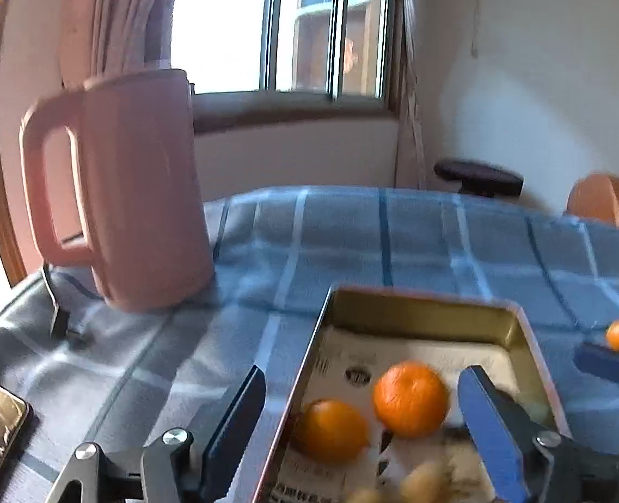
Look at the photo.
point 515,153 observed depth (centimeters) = 210
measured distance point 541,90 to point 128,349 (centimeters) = 269
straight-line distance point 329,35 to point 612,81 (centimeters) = 198
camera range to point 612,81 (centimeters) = 139
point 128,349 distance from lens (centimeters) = 25
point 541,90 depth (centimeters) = 179
